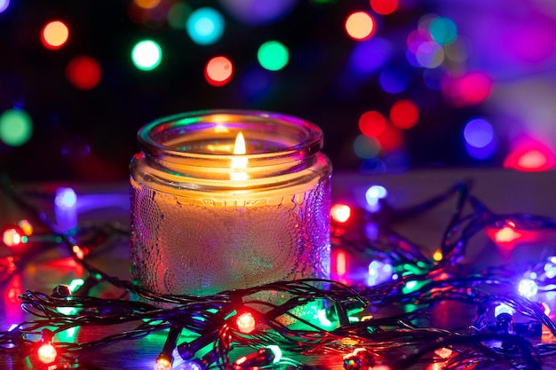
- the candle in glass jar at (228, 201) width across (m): 0.078
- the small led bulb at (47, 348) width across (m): 0.006
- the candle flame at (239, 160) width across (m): 0.005
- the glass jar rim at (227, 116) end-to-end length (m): 0.077
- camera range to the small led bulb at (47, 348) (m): 0.399
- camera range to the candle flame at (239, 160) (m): 0.408
